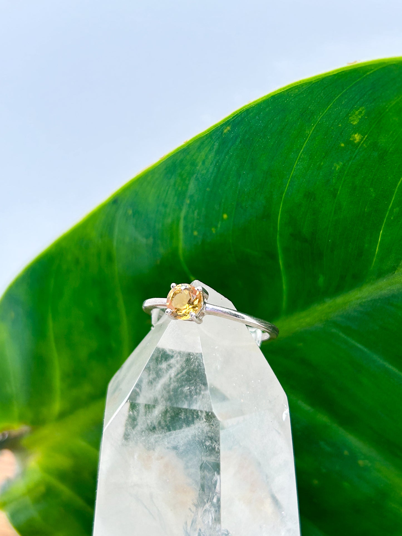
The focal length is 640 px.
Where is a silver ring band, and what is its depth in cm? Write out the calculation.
Pixel: (223, 314)
Edge pixels: (146, 300), (278, 330)
Span in pixels = sqrt((278 - 146)**2 + (330 - 300)**2) = 135 px
Actual span ~ 2.0 cm
Depth = focal length * actual span / span in pixels = 640 * 2.0 / 135 = 9.5 cm
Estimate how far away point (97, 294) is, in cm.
11.2
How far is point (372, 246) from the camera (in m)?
0.096
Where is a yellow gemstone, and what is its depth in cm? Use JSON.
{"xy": [184, 301], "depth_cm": 9.2}
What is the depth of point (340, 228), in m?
0.098
